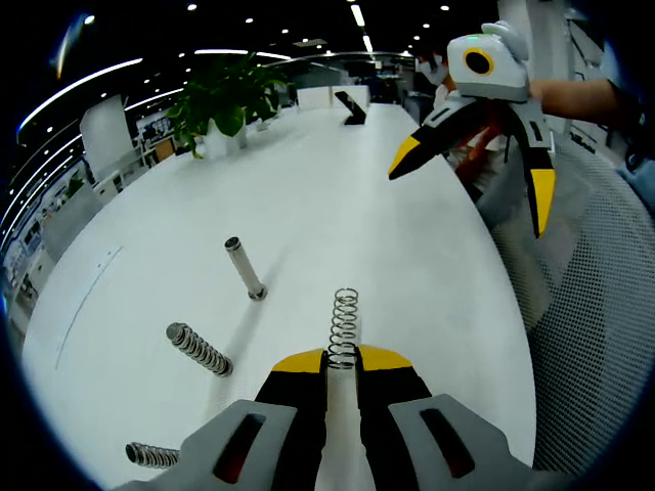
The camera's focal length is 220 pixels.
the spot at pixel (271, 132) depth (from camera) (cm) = 70.3
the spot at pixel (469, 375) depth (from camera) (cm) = 11.1
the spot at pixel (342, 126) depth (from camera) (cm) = 66.5
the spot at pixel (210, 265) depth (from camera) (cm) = 20.8
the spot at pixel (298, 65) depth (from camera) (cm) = 419.6
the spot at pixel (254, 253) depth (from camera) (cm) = 21.8
